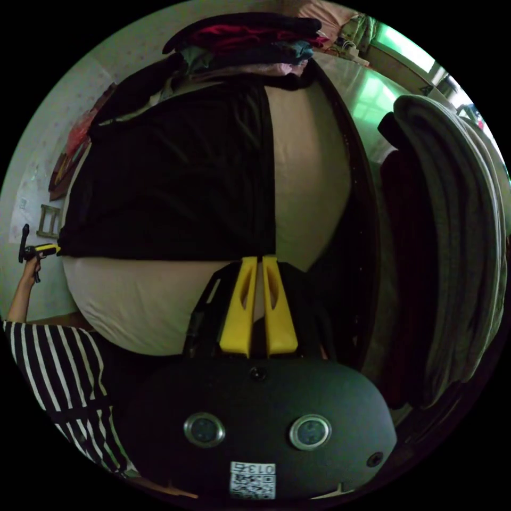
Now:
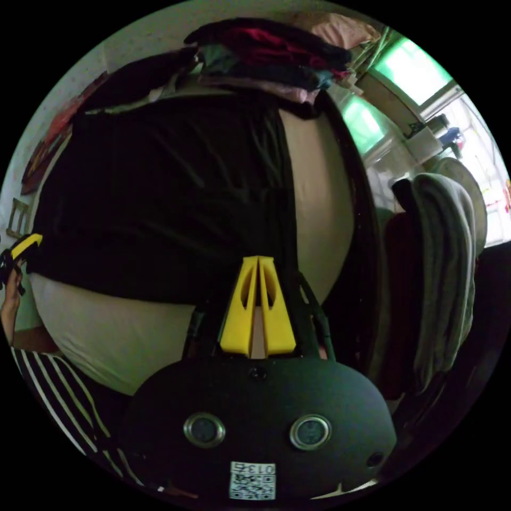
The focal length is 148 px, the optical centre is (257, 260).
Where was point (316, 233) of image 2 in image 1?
[299, 192]
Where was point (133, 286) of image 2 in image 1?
[137, 251]
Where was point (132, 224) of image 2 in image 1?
[138, 203]
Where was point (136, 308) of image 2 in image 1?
[139, 270]
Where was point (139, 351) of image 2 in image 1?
[140, 308]
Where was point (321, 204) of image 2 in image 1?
[306, 162]
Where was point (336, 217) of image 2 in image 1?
[325, 175]
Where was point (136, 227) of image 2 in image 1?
[141, 204]
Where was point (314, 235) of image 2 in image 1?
[297, 193]
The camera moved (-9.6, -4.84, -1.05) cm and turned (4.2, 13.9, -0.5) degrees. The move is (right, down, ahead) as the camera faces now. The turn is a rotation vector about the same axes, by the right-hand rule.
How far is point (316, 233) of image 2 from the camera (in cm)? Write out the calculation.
Same point in image 1: (299, 192)
Lens distortion: too large to triangulate
Depth by eye ≈ 26.0 cm
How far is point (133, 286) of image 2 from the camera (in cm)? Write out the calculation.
Same point in image 1: (137, 251)
Lens distortion: too large to triangulate
Depth by eye ≈ 19.5 cm
